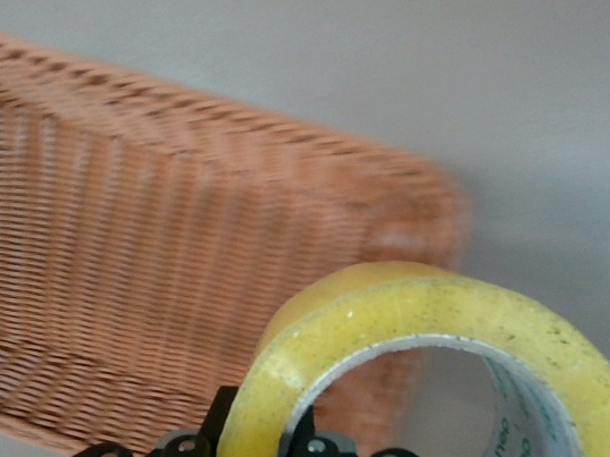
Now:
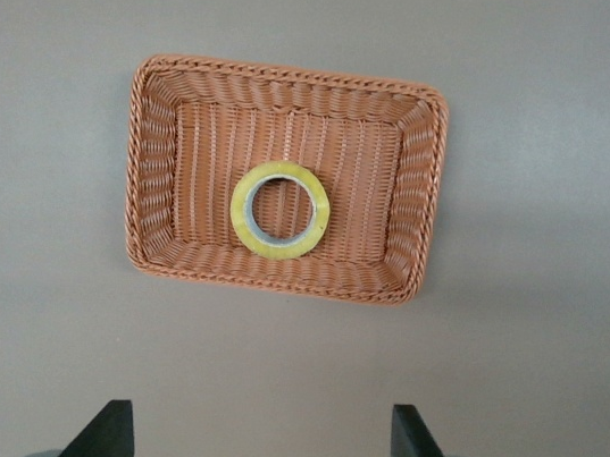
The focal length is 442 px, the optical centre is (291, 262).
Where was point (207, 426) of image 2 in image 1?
out of view
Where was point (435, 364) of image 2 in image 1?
out of view
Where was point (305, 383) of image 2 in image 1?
out of view
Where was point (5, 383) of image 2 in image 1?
out of view
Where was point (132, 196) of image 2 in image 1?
out of view
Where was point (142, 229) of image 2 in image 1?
out of view
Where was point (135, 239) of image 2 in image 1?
out of view
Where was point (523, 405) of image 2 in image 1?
out of view
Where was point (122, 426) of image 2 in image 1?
on the gripper
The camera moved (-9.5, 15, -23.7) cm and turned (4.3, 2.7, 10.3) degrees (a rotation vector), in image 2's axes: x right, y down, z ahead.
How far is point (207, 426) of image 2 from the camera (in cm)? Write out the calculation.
Match in image 1: out of view, so can't triangulate
Depth by eye ≈ 61.8 cm
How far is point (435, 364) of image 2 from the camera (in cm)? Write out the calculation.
Match in image 1: out of view, so can't triangulate
Depth by eye ≈ 58.6 cm
